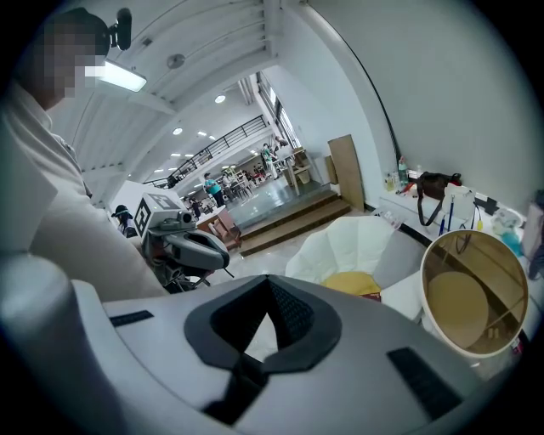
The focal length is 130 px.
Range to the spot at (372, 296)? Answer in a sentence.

The distance between the lens and the spot at (372, 296) is 0.493 m.

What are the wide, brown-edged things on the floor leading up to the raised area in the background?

Steps

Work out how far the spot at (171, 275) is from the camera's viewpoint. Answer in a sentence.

Looking through the camera, the spot at (171, 275) is about 0.172 m away.

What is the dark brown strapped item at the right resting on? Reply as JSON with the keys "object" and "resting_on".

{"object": "dark brown strapped item", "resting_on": "white surface by the wall"}

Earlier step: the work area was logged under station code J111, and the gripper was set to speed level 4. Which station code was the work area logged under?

The work area was logged under station code J111.

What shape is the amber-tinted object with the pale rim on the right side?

Round, like a disc

